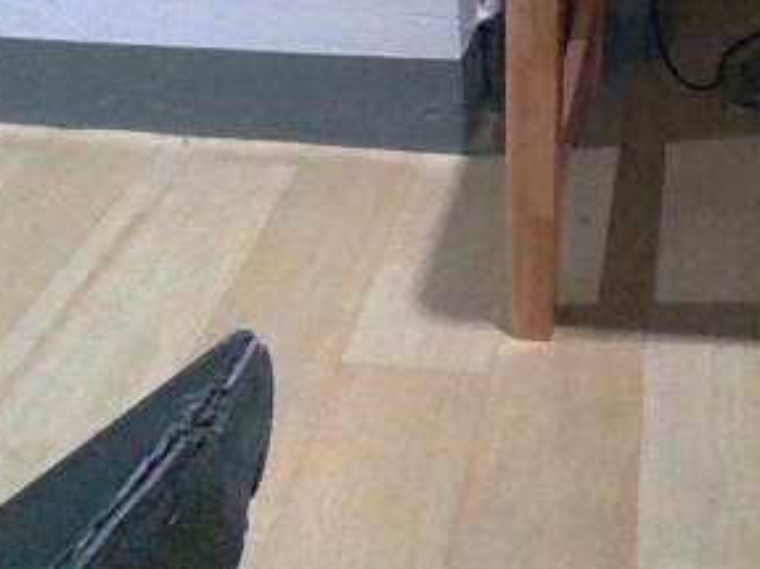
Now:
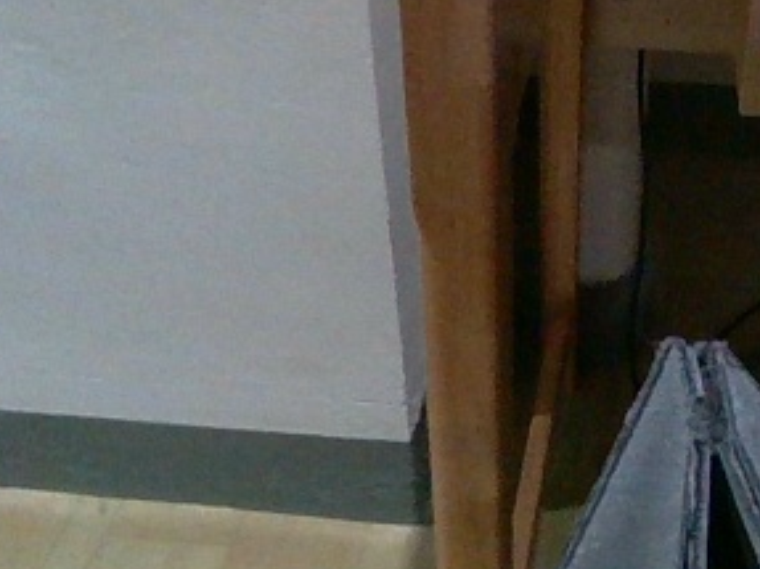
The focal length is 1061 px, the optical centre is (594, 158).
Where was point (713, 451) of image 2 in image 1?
on the gripper
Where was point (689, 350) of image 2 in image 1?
on the gripper
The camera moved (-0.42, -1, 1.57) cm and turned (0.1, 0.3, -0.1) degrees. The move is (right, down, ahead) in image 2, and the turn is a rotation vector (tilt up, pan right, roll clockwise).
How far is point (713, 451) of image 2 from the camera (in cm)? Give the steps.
In image 1: it moves with the camera, so can't triangulate
Estimated depth ≈ 8.2 cm
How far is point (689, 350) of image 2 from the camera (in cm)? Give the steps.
In image 1: it moves with the camera, so can't triangulate
Estimated depth ≈ 9.5 cm
